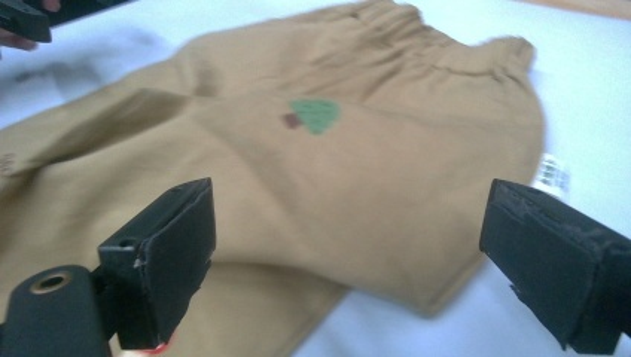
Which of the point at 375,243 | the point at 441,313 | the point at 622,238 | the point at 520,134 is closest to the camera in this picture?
the point at 622,238

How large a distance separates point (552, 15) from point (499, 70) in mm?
111

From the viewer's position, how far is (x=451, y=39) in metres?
0.28

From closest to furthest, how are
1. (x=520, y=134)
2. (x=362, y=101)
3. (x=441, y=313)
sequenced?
(x=441, y=313) < (x=520, y=134) < (x=362, y=101)

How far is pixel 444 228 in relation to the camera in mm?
158

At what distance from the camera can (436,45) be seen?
276 mm

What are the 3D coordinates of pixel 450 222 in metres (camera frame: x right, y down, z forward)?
(0.067, 0.022, 0.160)

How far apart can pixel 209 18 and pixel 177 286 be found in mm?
417

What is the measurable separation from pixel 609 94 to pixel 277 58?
0.800 ft

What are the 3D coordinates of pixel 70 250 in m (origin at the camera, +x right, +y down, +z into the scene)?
(-0.141, 0.042, 0.185)

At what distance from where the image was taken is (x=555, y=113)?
0.662 feet

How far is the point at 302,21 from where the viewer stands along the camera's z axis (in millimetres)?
336

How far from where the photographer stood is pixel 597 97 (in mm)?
206

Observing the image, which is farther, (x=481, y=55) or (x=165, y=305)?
(x=481, y=55)

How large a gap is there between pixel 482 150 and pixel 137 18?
48.2 cm

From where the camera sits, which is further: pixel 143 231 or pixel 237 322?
pixel 237 322

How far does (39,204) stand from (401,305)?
0.740 ft

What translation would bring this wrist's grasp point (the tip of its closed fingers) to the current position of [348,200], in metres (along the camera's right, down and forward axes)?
(0.010, 0.005, 0.063)

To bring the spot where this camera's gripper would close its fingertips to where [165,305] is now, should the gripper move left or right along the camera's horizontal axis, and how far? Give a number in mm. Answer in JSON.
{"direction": "left", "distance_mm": 38}

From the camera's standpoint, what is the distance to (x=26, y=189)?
0.21 m

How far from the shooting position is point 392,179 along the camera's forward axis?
0.18 m

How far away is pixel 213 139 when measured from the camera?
208 millimetres

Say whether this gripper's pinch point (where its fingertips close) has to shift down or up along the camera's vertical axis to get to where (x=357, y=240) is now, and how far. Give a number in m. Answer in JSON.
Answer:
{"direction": "down", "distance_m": 0.024}

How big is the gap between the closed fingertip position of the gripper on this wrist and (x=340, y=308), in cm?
5.7

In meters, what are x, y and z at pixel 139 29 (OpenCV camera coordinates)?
(-0.229, -0.194, 0.418)

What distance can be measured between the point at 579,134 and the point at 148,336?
231 millimetres

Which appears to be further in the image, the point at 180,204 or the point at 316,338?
the point at 316,338
